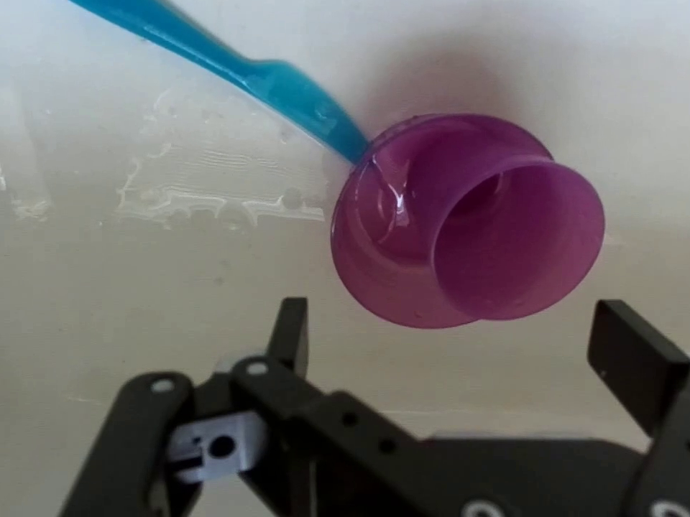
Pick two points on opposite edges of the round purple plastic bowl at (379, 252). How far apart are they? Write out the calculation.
Physical span ≈ 13.2 cm
Opposite edges: (332, 221), (604, 221)
Apparent span = 604 − 332 = 272 px
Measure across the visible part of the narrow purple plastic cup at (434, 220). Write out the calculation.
Physical span ≈ 13.2 cm
Opposite edges: (332, 223), (605, 217)
Apparent span = √((605 − 332)² + (223 − 217)²) = 273 px
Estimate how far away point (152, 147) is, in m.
0.280
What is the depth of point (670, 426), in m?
0.089
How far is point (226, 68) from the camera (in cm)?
26.1
